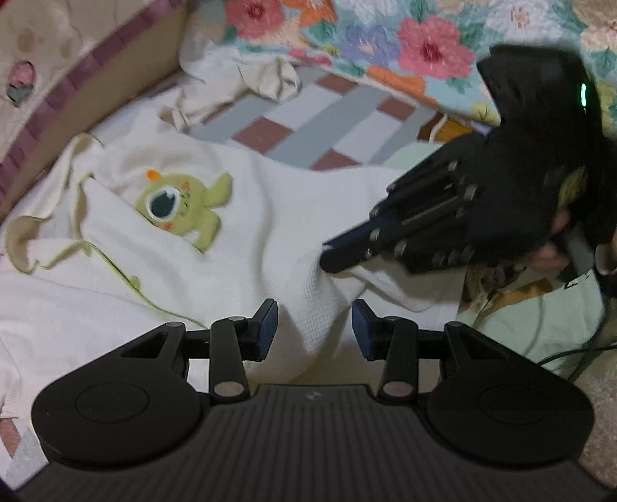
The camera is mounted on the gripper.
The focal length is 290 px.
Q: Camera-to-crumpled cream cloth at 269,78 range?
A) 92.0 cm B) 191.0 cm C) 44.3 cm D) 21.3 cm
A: C
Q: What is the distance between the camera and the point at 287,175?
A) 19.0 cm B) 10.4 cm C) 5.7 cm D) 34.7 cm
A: D
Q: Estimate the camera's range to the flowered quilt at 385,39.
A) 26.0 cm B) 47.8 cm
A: B
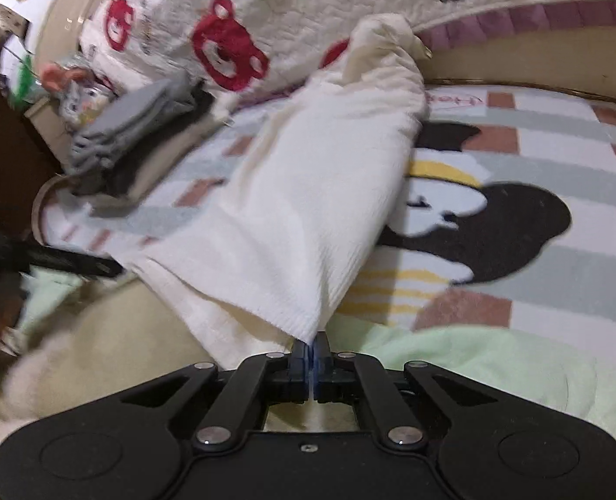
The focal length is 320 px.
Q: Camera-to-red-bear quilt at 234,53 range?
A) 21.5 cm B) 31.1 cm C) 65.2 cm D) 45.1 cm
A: C
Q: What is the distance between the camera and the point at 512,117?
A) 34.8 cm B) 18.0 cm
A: A
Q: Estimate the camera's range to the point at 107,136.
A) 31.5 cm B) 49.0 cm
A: B
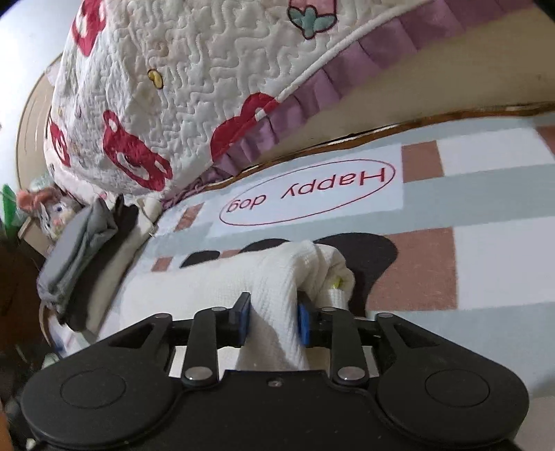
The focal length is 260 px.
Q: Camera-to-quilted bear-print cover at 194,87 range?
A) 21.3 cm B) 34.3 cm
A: B
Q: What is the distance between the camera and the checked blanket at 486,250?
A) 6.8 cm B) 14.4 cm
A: B
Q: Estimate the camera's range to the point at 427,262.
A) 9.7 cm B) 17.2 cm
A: B
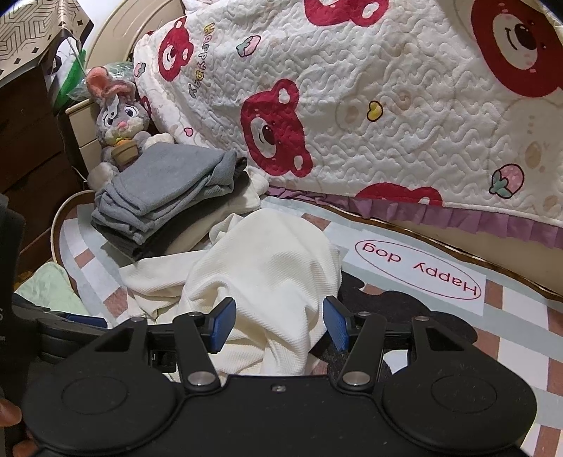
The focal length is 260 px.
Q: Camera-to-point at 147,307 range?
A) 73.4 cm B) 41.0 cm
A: B
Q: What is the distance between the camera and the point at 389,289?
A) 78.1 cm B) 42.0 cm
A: B
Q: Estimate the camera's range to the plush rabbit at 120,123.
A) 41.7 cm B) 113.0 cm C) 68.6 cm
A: C
